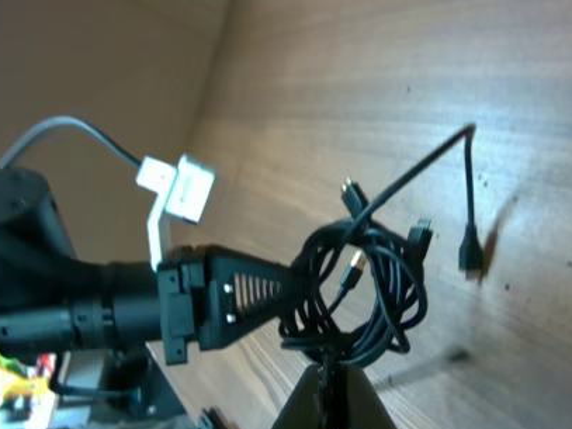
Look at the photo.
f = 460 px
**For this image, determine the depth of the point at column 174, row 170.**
About 0.304 metres.

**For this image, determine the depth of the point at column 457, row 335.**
About 0.408 metres.

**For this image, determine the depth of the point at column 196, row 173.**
About 0.305 metres.

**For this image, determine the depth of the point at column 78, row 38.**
About 0.884 metres.

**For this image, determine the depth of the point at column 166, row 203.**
About 0.302 metres.

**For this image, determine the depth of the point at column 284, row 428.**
About 0.066 metres.

